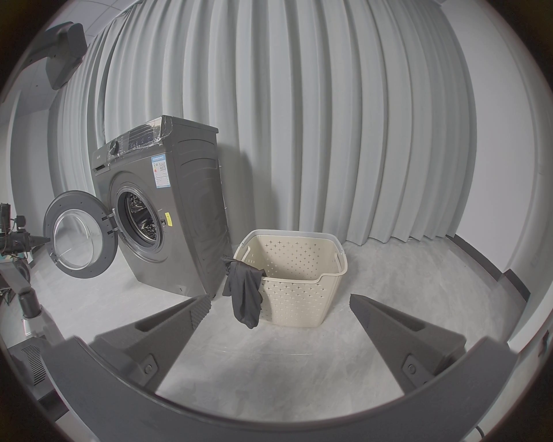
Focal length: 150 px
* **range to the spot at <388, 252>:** 102.7 cm.
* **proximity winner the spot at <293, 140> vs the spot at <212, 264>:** The spot at <212, 264>.
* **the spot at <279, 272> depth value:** 76.7 cm.
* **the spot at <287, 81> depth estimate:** 68.9 cm.
